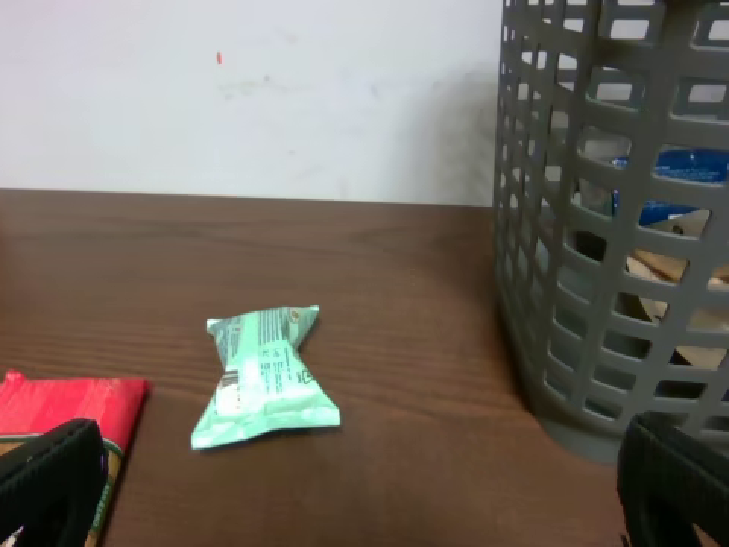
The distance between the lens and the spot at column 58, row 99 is 0.596 meters.
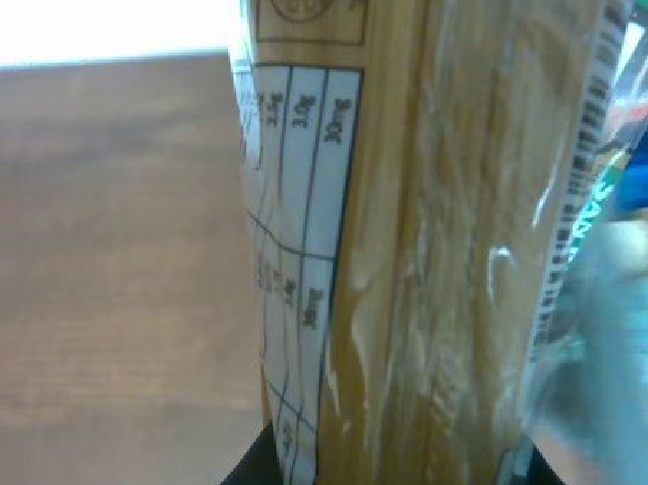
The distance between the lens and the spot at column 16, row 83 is 0.535 meters.
